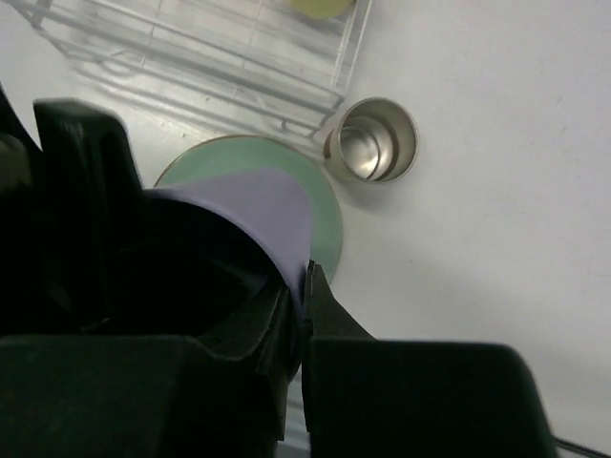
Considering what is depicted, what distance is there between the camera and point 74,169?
84 millimetres

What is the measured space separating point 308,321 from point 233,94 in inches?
13.90

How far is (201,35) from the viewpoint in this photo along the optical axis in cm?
38.4

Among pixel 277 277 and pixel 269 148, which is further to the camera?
pixel 269 148

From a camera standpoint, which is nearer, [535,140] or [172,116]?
[172,116]

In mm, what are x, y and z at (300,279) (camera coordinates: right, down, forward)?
(-4, 18, 129)

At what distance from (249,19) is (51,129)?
0.368 meters

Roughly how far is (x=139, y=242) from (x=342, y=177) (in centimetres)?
28.7

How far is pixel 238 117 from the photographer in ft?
1.292

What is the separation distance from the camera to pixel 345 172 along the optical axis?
35.0 centimetres

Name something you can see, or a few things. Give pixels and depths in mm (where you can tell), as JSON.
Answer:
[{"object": "mint-green plate", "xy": [330, 224], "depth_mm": 394}, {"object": "small metal cup", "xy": [372, 141], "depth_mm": 403}, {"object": "lavender cup", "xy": [258, 205]}]

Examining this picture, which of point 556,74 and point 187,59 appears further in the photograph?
point 556,74

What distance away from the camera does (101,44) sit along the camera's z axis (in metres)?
0.366

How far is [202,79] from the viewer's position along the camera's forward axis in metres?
0.386

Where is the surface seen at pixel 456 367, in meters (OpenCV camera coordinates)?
(0.012, 0.012, 0.032)

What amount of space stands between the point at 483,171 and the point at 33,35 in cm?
49.7

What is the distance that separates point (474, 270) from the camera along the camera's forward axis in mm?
455

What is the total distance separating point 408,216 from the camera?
1.428 ft
